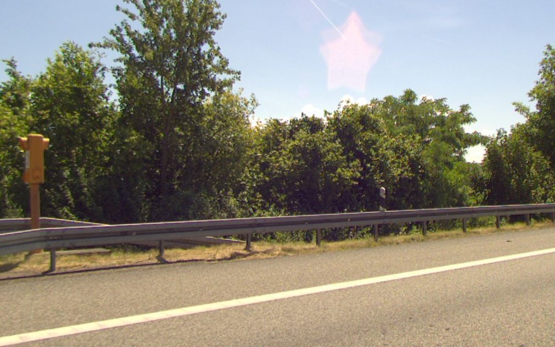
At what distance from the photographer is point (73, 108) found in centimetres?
1427

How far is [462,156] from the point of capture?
22755 mm

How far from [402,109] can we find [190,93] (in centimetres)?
1307

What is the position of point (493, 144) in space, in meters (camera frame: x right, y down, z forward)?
(9.79, -1.28, 24.92)

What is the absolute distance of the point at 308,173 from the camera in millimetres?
17281

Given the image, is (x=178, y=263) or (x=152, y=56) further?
(x=152, y=56)

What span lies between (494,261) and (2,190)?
9.49 m

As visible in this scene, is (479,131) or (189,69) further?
(479,131)

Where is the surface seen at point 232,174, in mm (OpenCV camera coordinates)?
(-1479, 31, 18403)

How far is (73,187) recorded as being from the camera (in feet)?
43.8

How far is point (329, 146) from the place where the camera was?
1816cm

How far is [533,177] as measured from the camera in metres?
25.4

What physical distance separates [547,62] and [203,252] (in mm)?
26500

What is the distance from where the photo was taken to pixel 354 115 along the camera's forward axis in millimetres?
19216

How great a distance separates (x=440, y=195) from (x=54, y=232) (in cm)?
1507

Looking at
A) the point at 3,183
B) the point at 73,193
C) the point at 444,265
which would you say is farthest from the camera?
the point at 73,193

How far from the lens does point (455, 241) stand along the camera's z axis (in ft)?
43.8

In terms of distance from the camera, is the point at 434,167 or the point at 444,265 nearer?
the point at 444,265

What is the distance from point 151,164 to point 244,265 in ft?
24.0

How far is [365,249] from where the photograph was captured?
11781 millimetres

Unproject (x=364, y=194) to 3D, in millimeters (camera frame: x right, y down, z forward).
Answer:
(2880, 678, 18342)

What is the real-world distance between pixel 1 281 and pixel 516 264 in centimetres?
831

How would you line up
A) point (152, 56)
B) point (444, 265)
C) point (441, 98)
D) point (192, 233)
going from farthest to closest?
point (441, 98) → point (152, 56) → point (192, 233) → point (444, 265)
